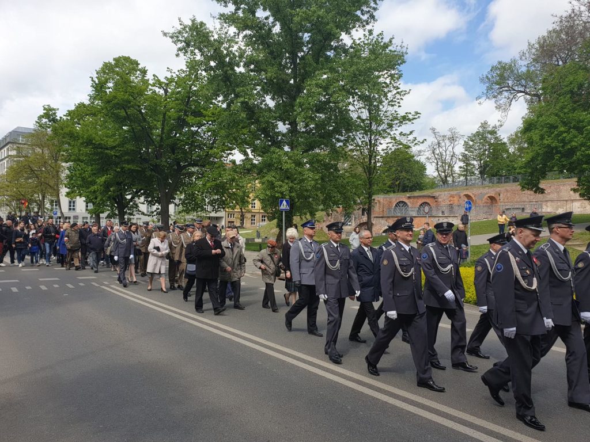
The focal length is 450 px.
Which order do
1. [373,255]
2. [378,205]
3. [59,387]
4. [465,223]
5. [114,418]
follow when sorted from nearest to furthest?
1. [114,418]
2. [59,387]
3. [373,255]
4. [465,223]
5. [378,205]

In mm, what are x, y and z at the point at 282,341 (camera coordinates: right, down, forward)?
(-212, 1976, 7301)

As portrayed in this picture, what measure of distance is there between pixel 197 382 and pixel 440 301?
329cm

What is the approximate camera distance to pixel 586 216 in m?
38.9

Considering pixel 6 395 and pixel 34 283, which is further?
pixel 34 283

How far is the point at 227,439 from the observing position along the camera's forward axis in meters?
3.87

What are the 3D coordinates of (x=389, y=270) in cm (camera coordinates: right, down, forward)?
(118, 62, 557)

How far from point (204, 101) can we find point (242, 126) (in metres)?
6.58

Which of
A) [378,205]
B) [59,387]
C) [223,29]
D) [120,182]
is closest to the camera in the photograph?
[59,387]

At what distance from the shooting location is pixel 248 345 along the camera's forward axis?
276 inches

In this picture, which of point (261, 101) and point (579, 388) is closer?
point (579, 388)

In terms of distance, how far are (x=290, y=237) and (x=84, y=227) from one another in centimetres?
1381

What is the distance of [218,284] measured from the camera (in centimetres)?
1221

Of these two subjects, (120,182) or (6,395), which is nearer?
(6,395)

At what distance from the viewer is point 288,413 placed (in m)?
4.42

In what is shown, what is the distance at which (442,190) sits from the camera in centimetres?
5428

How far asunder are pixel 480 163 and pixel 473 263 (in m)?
60.4

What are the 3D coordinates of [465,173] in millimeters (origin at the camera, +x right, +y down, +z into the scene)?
(28614, -7989, 74938)

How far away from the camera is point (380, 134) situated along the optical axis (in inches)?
1151

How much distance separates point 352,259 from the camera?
24.0 feet

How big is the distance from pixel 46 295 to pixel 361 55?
1850 centimetres

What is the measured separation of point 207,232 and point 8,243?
15.5 m

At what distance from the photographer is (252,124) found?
23.8 metres
